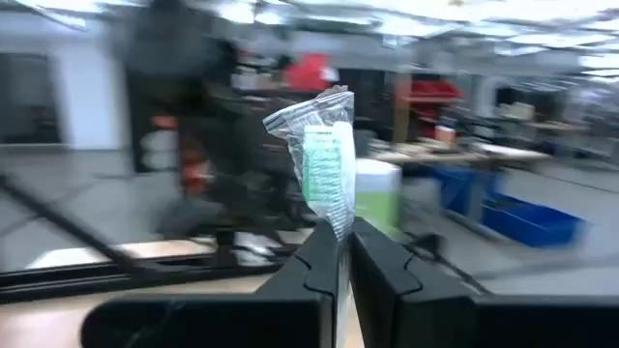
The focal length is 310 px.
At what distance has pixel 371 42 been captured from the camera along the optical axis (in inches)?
182.03

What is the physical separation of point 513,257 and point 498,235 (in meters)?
0.36

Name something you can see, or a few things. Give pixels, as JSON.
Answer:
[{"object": "clear wrapper", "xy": [324, 159]}]

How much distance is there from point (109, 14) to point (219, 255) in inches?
187.07

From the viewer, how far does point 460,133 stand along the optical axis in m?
3.06

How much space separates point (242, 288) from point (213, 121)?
1.102 ft

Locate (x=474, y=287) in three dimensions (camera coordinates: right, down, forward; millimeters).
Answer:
(1047, 718, 1983)

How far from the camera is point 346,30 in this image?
451.7cm

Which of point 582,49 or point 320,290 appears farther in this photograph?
point 582,49

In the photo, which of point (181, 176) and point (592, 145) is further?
point (592, 145)

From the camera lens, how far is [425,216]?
3.22m

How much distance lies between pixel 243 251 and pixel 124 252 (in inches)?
7.77

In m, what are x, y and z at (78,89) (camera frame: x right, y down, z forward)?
(-3.065, -1.137, 4.081)

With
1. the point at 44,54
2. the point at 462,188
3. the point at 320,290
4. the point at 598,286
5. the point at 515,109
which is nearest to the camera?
the point at 320,290

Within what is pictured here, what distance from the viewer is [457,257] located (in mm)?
2365

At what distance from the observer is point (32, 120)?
13.224 feet

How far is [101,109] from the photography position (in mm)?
4209

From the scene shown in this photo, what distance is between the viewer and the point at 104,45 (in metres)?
4.04
